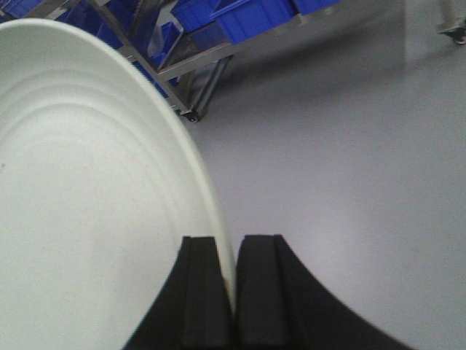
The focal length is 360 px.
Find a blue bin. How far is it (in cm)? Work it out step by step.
Pixel: (243, 18)
Edges: (218, 21), (285, 21)
Size in the image = 285 - 218 = 67 px
Physical size: about 30.4 cm
Distance from the camera = focal length * physical size / size in the image = 360 * 30.4 / 67 = 163.3 cm
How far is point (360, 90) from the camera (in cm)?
159.3
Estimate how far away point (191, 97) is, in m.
2.34
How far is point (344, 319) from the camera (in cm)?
7.3
